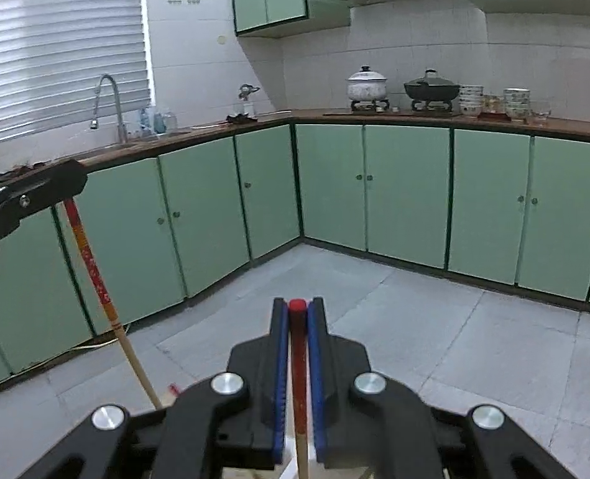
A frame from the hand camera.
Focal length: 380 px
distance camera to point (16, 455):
2.9 feet.
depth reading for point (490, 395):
3.5 feet.
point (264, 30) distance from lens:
7.0 feet.
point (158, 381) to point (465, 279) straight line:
4.7 feet.
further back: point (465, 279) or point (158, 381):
Point (465, 279).
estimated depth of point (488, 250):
5.2 feet.
